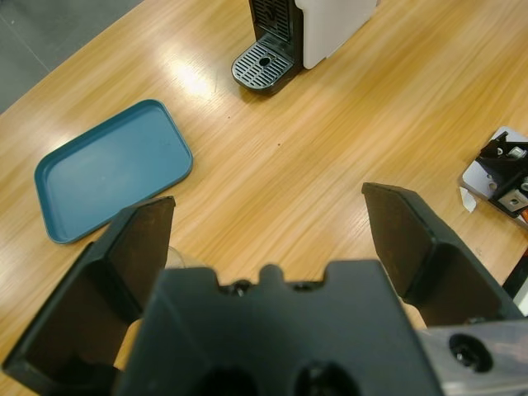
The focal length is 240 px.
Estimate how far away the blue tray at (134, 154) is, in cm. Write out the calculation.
True size ~ 24.3 cm
Opposite edges: (41, 209), (177, 130)
Size in pixels = sqrt((177 - 41)**2 + (209 - 130)**2) = 157 px
Depth = focal length * true size / size in pixels = 240 * 24.3 / 157 = 37.1 cm
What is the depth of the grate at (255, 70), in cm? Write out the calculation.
True size ~ 7.1 cm
Opposite edges: (243, 83), (274, 52)
Size in pixels = sqrt((274 - 243)**2 + (83 - 52)**2) = 44 px
Depth = focal length * true size / size in pixels = 240 * 7.1 / 44 = 38.7 cm
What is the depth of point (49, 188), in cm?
39.4
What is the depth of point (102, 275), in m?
0.072
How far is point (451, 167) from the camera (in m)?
0.326
